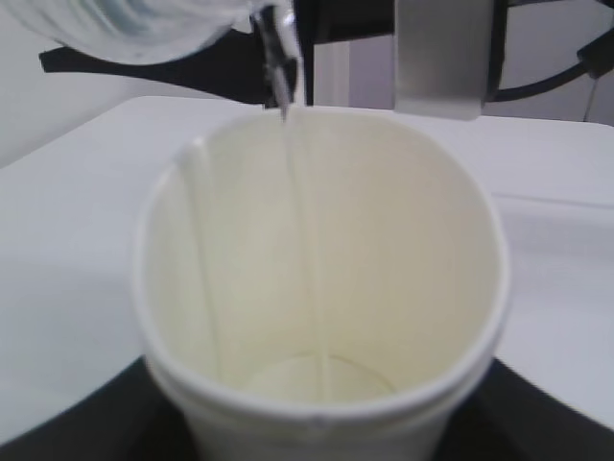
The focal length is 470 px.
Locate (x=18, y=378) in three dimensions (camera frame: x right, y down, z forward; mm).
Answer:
(-144, 82, 237)

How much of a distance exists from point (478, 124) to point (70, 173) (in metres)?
0.41

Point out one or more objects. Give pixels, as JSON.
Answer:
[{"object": "stream", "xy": [288, 96]}, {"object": "cup", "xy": [321, 288]}]

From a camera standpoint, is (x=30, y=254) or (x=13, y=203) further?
(x=13, y=203)

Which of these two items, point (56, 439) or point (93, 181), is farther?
point (93, 181)

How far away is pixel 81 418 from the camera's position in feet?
0.24

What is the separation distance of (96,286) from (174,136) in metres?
0.24

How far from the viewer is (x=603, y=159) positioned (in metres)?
0.42

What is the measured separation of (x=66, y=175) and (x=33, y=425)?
0.27 metres

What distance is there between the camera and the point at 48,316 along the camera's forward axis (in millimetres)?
274

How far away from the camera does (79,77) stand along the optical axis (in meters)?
0.53

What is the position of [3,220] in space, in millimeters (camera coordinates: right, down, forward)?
(-233, 4, 365)

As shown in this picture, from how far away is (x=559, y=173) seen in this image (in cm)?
40.2

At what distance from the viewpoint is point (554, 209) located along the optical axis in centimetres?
35.5

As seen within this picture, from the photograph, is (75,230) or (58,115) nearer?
(75,230)

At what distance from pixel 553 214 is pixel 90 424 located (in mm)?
353

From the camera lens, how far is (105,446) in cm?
6.4

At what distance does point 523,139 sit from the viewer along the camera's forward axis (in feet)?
1.52
